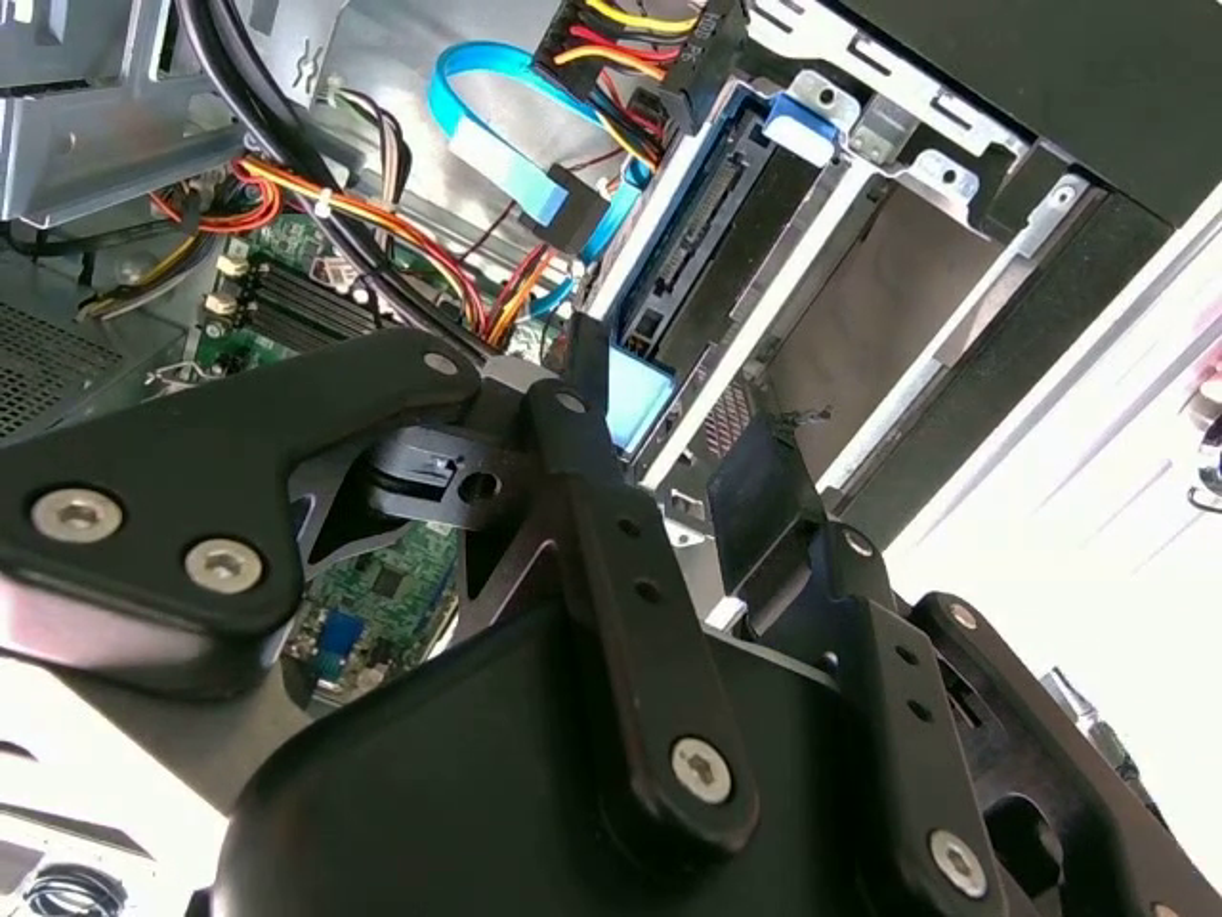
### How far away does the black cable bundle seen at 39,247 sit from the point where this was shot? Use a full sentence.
Relative to the camera, the black cable bundle seen at 39,247 sits at a depth of 13.8 inches.

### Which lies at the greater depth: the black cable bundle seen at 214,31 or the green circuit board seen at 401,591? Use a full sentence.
Comparing the black cable bundle seen at 214,31 with the green circuit board seen at 401,591, the object at greater depth is the green circuit board.

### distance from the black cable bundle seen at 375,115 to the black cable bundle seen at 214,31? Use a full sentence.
A string stretched from the black cable bundle seen at 375,115 to the black cable bundle seen at 214,31 would measure 3.3 inches.

